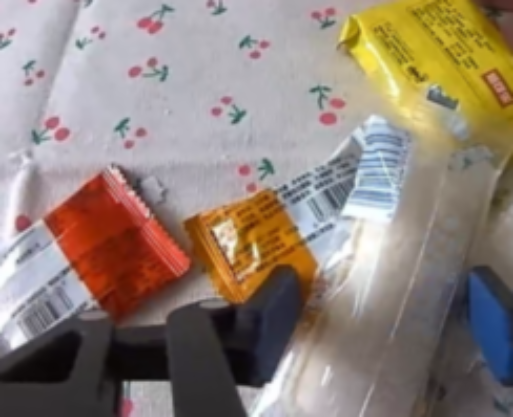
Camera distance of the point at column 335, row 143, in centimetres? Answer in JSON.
{"answer_cm": 19.9}
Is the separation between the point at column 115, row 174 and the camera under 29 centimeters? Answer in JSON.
{"answer": true}
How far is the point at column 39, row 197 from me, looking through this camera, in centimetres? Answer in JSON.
{"answer_cm": 19.8}
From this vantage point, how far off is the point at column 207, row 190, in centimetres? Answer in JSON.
{"answer_cm": 19.5}
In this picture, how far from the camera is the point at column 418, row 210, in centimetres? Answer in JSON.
{"answer_cm": 15.1}
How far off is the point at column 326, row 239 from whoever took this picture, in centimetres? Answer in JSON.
{"answer_cm": 17.1}
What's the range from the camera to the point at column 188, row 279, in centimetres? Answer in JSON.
{"answer_cm": 18.1}
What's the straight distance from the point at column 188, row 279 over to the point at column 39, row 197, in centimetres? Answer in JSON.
{"answer_cm": 6.7}
